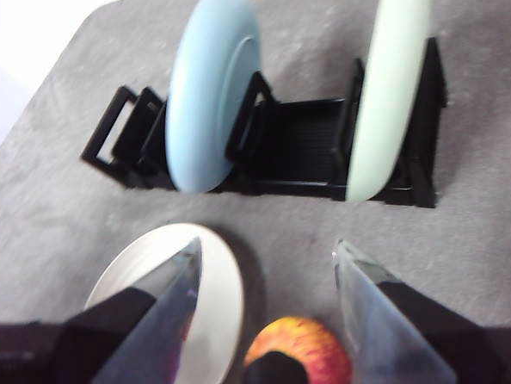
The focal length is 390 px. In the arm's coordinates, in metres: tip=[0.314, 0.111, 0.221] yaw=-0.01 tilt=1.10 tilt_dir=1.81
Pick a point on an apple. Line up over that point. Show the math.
Apple: at (299, 349)
Going straight down, the gripper lands at: (388, 376)
Error right in the image ≈ -0.044 m
Error up in the image ≈ 0.008 m
Image right, in the arm's axes = (cos(yaw), sin(yaw)) = (cos(-0.01), sin(-0.01)) = (1.000, -0.010)
Image up, in the arm's axes = (-sin(yaw), cos(yaw)) = (0.010, 1.000)
Move = error right × image right + error up × image up = -0.044 × (1.000, -0.010) + 0.008 × (0.010, 1.000) = (-0.044, 0.008) m
New position = tip + move = (0.314, 0.111) + (-0.044, 0.008) = (0.270, 0.119) m
Distance to move = √((-0.044)² + 0.008²) = 0.045 m
Already lined up (within 0.02 m)? 0.045 ≥ 0.02, so no
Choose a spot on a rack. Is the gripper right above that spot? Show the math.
Rack: at (301, 147)
Going straight down, the gripper lands at: (388, 376)
Error right in the image ≈ -0.048 m
Error up in the image ≈ 0.226 m
Image right, in the arm's axes = (cos(yaw), sin(yaw)) = (cos(-0.01), sin(-0.01)) = (1.000, -0.010)
Image up, in the arm's axes = (-sin(yaw), cos(yaw)) = (0.010, 1.000)
Move = error right × image right + error up × image up = -0.048 × (1.000, -0.010) + 0.226 × (0.010, 1.000) = (-0.046, 0.226) m
New position = tip + move = (0.314, 0.111) + (-0.046, 0.226) = (0.268, 0.337) m
Distance to move = √((-0.046)² + 0.226²) = 0.231 m
Lined up (within 0.02 m)? 0.231 ≥ 0.02, so no
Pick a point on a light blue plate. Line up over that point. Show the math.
Light blue plate: at (210, 87)
Going straight down, the gripper lands at: (388, 376)
Error right in the image ≈ -0.071 m
Error up in the image ≈ 0.174 m
Image right, in the arm's axes = (cos(yaw), sin(yaw)) = (cos(-0.01), sin(-0.01)) = (1.000, -0.010)
Image up, in the arm's axes = (-sin(yaw), cos(yaw)) = (0.010, 1.000)
Move = error right × image right + error up × image up = -0.071 × (1.000, -0.010) + 0.174 × (0.010, 1.000) = (-0.069, 0.175) m
New position = tip + move = (0.314, 0.111) + (-0.069, 0.175) = (0.245, 0.286) m
Distance to move = √((-0.069)² + 0.175²) = 0.188 m
Already lined up (within 0.02 m)? 0.188 ≥ 0.02, so no
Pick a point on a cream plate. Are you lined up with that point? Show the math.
Cream plate: at (219, 306)
Going straight down, the gripper lands at: (388, 376)
Error right in the image ≈ -0.145 m
Error up in the image ≈ 0.069 m
Image right, in the arm's axes = (cos(yaw), sin(yaw)) = (cos(-0.01), sin(-0.01)) = (1.000, -0.010)
Image up, in the arm's axes = (-sin(yaw), cos(yaw)) = (0.010, 1.000)
Move = error right × image right + error up × image up = -0.145 × (1.000, -0.010) + 0.069 × (0.010, 1.000) = (-0.144, 0.070) m
New position = tip + move = (0.314, 0.111) + (-0.144, 0.070) = (0.170, 0.181) m
Distance to move = √((-0.144)² + 0.070²) = 0.160 m
Lined up (within 0.02 m)? 0.160 ≥ 0.02, so no
